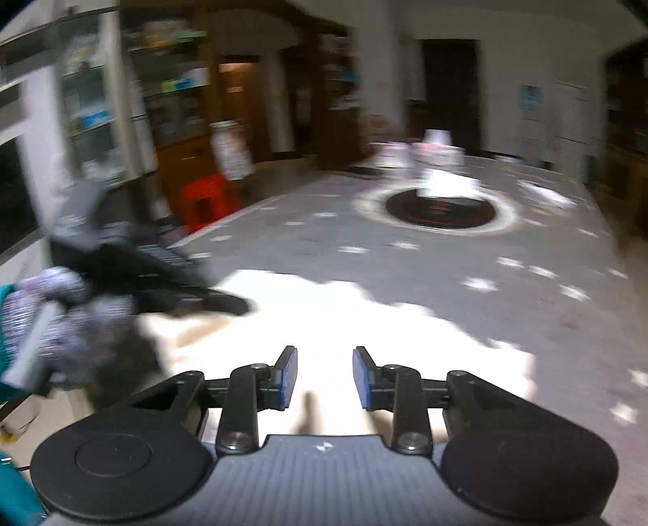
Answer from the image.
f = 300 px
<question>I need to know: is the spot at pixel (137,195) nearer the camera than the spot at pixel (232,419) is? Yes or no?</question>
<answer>no</answer>
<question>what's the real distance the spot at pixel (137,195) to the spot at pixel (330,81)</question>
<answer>~2992 millimeters</answer>
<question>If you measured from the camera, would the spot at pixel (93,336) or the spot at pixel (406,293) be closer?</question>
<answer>the spot at pixel (93,336)</answer>
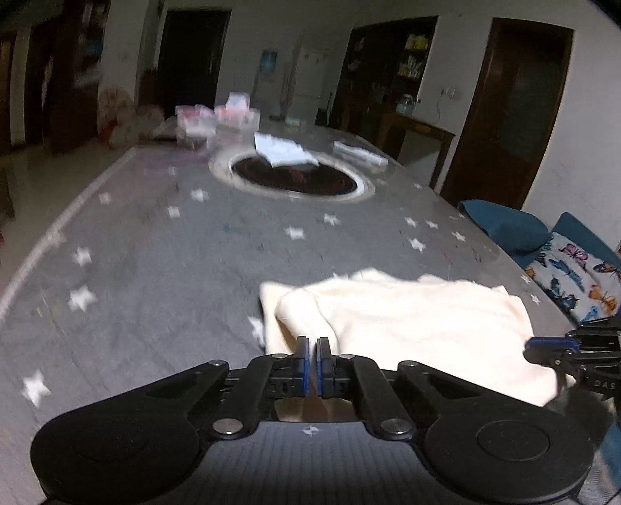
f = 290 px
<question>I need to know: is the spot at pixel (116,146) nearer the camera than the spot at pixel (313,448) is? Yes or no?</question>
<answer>no</answer>
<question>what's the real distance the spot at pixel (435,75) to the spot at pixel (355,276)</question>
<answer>~3106 millimeters</answer>
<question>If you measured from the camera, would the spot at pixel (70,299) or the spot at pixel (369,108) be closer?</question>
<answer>the spot at pixel (70,299)</answer>
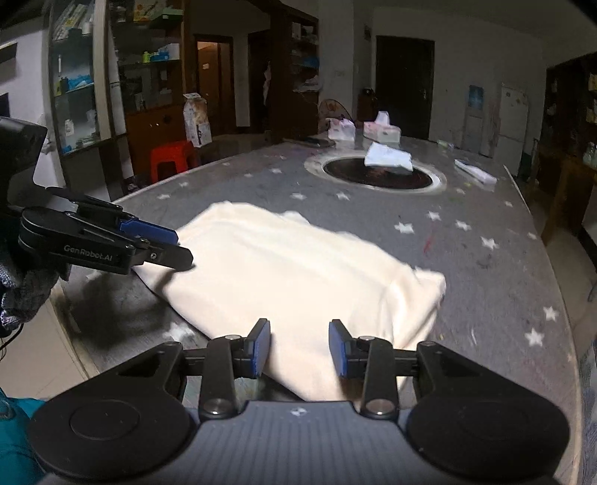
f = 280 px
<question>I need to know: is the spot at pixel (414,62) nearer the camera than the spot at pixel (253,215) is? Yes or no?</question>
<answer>no</answer>
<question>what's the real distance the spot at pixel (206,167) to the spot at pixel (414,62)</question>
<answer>~4828 millimeters</answer>
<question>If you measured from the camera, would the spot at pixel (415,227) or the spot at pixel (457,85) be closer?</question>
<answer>the spot at pixel (415,227)</answer>
